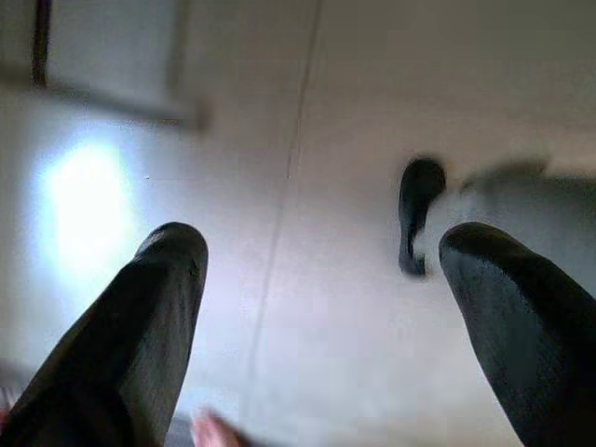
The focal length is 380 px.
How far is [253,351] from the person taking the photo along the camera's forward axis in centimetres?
71.2

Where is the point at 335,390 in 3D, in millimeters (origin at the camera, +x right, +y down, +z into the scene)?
(62, 312, 688)

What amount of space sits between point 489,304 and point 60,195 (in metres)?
0.833

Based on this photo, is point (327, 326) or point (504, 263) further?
point (327, 326)

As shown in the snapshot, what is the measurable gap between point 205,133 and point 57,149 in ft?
1.002

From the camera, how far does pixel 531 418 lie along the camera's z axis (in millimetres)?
70

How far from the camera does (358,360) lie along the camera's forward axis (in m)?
0.672

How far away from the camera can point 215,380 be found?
73.7 centimetres

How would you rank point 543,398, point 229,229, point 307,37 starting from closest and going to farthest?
point 543,398
point 307,37
point 229,229

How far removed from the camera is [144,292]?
0.225 feet

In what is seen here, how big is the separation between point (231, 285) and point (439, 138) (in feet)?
1.444

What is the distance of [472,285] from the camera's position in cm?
8.8

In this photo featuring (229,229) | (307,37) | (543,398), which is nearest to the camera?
(543,398)

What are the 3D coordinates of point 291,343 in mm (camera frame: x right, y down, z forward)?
(-20, 226, 694)

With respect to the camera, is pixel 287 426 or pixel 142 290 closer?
pixel 142 290

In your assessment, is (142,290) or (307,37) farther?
(307,37)

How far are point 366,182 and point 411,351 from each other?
30.1 cm

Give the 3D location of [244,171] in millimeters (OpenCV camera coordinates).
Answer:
(-100, -85, 663)

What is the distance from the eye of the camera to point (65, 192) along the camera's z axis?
730mm

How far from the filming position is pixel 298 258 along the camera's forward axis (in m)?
0.668

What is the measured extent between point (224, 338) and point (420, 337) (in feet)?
1.176

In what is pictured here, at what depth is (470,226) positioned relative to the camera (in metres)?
0.100

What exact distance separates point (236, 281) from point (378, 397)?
329 millimetres
